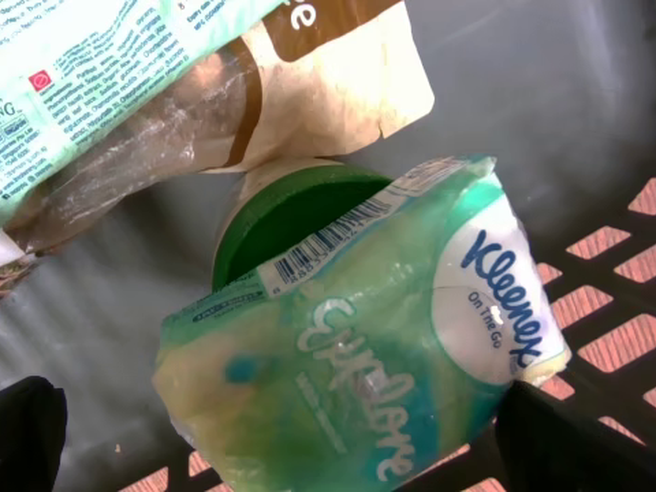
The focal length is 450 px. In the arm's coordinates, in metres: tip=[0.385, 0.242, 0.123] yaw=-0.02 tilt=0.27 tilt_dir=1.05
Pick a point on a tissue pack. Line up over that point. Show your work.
Tissue pack: pixel (379, 343)
Where the gripper would land: (266, 404)
Gap right in the image: about 0.019 m
Gap up in the image: about 0.019 m
Image right, in the arm's axes = (cos(yaw), sin(yaw)) = (cos(-0.02), sin(-0.02)) = (1.000, -0.020)
Image up, in the arm's axes = (-sin(yaw), cos(yaw)) = (0.020, 1.000)
Move = gap right * image right + gap up * image up = 0.019 * (1.000, -0.020) + 0.019 * (0.020, 1.000) = (0.019, 0.019) m
Goal = tip + move = (0.385, 0.242) + (0.019, 0.019) = (0.404, 0.261) m
Length of the move = sqrt(0.019^2 + 0.019^2) = 0.027 m
Lined up before the move (within 0.02 m)? 0.027 >= 0.02, so no
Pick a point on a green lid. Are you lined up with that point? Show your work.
Green lid: pixel (269, 220)
Where the gripper would land: (266, 404)
Gap right in the image: about 0.002 m
Gap up in the image: about 0.037 m
Image right, in the arm's axes = (cos(yaw), sin(yaw)) = (cos(-0.02), sin(-0.02)) = (1.000, -0.020)
Image up, in the arm's axes = (-sin(yaw), cos(yaw)) = (0.020, 1.000)
Move = gap right * image right + gap up * image up = 0.002 * (1.000, -0.020) + 0.037 * (0.020, 1.000) = (0.003, 0.037) m
Goal = tip + move = (0.385, 0.242) + (0.003, 0.037) = (0.388, 0.279) m
Length of the move = sqrt(0.003^2 + 0.037^2) = 0.037 m
Lined up (within 0.02 m)? 0.037 >= 0.02, so no
